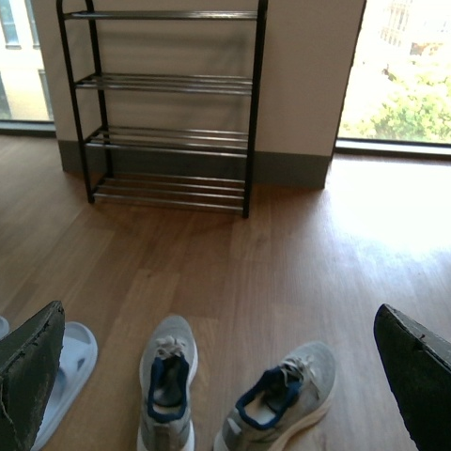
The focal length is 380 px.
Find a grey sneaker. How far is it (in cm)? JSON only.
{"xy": [289, 398], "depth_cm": 53.1}
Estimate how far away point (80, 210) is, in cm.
114.2
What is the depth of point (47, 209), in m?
1.15
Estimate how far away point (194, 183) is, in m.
1.30
